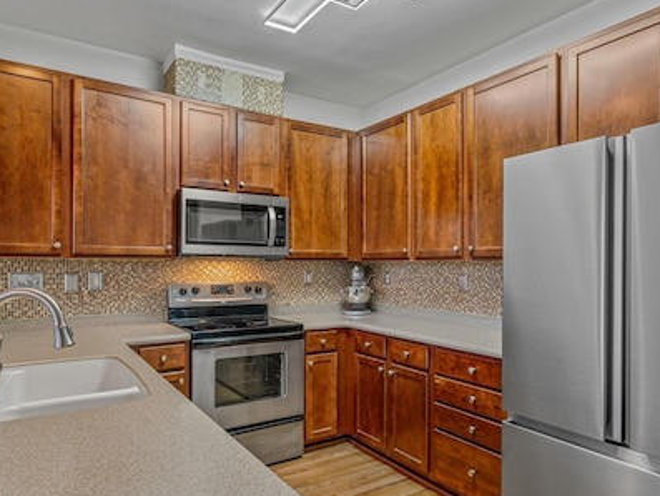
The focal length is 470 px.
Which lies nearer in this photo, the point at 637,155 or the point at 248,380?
the point at 637,155

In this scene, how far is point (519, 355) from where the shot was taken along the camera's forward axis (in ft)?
6.00

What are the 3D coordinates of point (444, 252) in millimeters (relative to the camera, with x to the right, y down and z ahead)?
(705, 34, 2868)

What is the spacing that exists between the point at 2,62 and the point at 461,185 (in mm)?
2565

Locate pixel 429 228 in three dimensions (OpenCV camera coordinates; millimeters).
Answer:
(639, -113, 2998)

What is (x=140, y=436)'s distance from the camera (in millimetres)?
1024

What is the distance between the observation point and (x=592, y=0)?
2581 millimetres

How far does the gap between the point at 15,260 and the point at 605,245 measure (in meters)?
3.02

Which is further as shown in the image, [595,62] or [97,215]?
[97,215]

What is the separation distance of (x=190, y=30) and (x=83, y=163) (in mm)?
1010

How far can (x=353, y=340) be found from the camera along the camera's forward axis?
10.6 ft

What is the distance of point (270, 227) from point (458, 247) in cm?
124

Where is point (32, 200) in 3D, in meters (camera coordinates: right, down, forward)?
(-1.61, -0.25, 2.55)

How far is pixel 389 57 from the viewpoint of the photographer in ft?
10.6

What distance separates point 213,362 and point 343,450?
3.79ft

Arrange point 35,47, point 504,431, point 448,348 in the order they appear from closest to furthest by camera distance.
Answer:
point 504,431 < point 448,348 < point 35,47

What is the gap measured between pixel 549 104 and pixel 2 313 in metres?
3.24

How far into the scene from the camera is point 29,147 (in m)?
2.56

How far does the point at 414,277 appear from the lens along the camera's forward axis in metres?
3.62

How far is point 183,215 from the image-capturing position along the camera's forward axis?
9.41ft

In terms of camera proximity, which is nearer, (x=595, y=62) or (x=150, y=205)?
(x=595, y=62)

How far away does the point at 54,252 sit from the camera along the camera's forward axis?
259 centimetres

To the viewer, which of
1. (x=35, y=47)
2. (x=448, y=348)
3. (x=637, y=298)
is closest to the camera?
(x=637, y=298)
